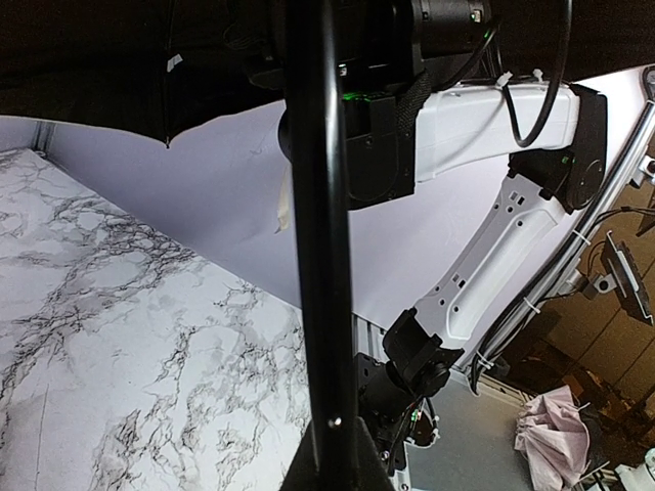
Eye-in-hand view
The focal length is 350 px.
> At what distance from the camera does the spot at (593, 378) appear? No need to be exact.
2.77 m.
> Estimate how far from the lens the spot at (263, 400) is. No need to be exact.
0.35 m.
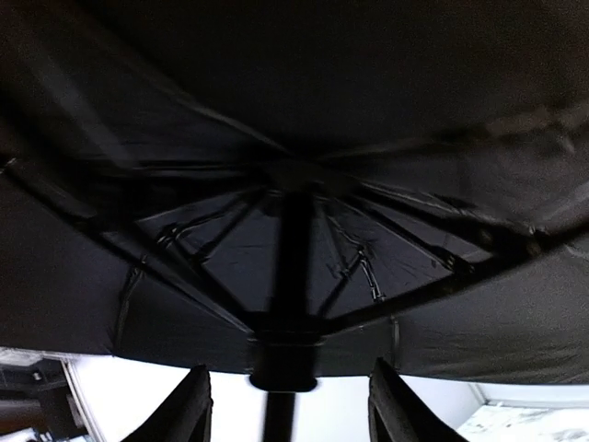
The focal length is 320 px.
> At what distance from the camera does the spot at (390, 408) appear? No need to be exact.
0.07 m.
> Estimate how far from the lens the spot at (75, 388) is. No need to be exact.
0.71 m.
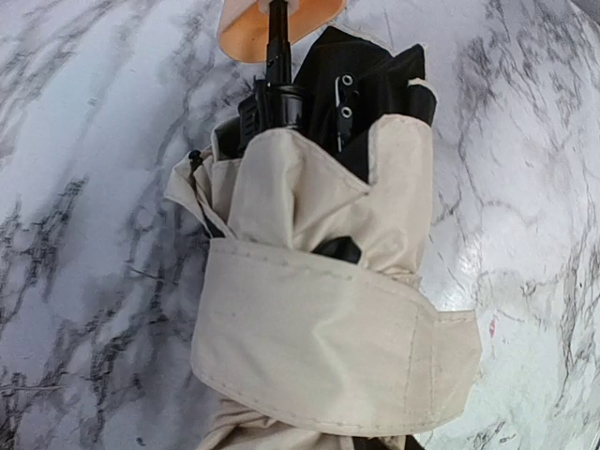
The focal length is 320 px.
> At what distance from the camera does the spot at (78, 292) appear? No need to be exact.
0.13 m.
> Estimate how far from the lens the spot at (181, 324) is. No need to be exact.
0.13 m.
